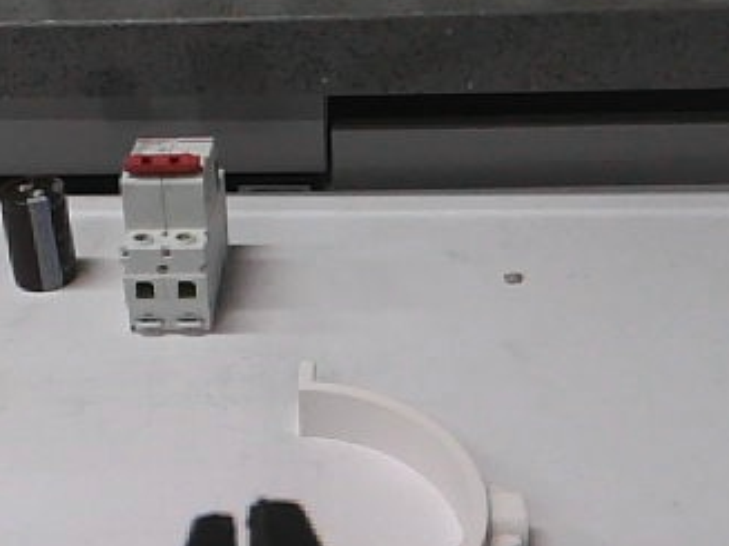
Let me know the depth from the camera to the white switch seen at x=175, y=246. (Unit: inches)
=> 17.4
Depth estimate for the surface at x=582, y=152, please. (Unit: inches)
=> 22.8
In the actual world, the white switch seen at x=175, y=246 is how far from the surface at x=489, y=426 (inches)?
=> 5.6
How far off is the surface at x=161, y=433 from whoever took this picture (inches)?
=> 15.9
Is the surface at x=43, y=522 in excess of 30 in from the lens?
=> Nope.
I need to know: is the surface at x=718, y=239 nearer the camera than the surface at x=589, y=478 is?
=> Nope.
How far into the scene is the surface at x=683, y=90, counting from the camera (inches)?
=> 22.7
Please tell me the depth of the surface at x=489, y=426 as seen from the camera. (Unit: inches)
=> 16.1
